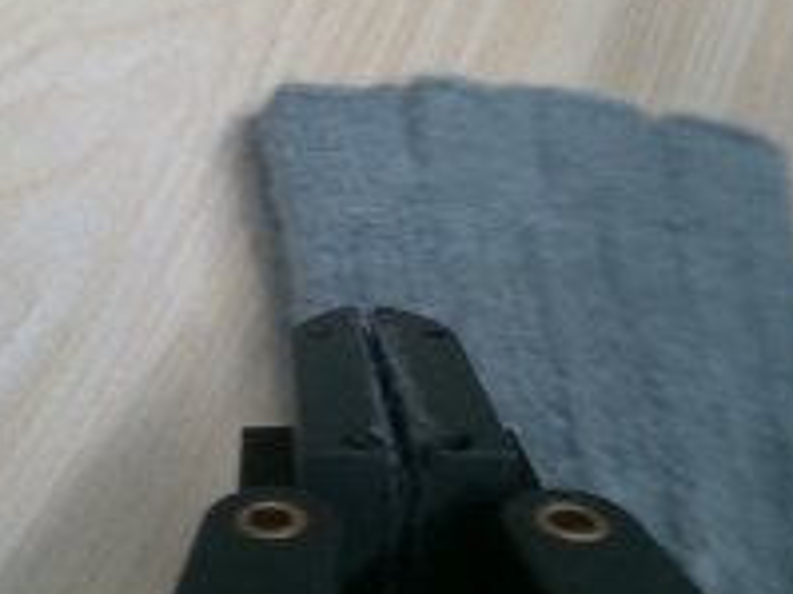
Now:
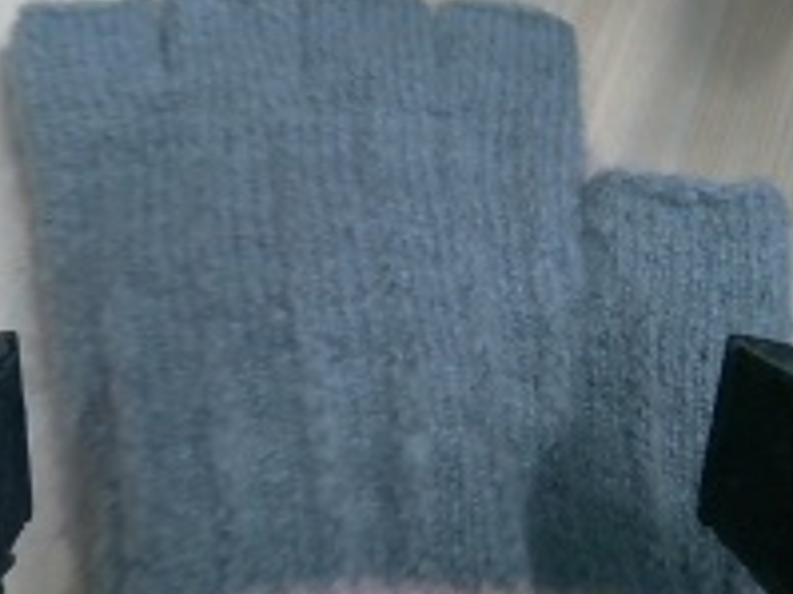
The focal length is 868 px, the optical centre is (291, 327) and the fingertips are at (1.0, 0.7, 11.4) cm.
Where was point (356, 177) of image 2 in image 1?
[609, 287]
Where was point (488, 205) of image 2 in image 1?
[729, 325]
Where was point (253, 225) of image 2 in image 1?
[520, 327]
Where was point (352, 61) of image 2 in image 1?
[589, 169]
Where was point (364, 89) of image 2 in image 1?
[604, 198]
